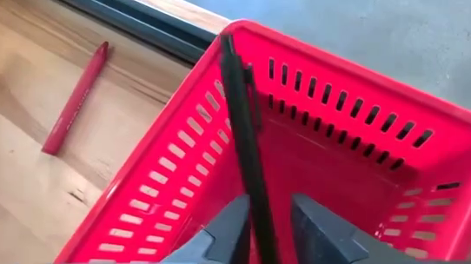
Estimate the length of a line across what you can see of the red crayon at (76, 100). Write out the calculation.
Actual size ≈ 8.9 cm
Opposite edges: (48, 154), (107, 42)
Apparent size = √((107 - 48)² + (154 - 42)²) = 127 px
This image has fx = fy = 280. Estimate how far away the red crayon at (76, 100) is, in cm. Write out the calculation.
Distance = focal length × actual size / apparent size = 280 × 8.9 / 127 = 19.6 cm
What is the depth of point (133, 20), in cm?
18.8
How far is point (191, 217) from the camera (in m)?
0.15
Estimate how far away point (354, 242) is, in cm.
6.7
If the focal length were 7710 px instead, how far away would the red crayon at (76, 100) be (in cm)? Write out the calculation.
Distance = focal length × actual size / apparent size = 7710 × 8.9 / 127 = 540.3 cm
